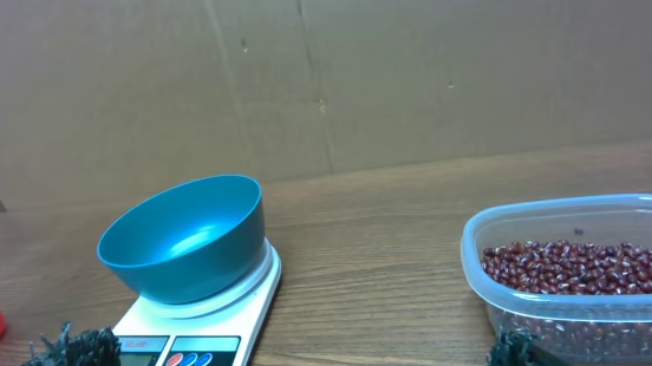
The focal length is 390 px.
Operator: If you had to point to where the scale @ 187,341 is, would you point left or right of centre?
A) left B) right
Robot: A) left
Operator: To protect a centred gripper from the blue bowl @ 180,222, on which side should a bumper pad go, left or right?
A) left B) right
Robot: A) left
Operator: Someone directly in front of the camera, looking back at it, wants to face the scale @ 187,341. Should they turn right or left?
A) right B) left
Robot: A) right
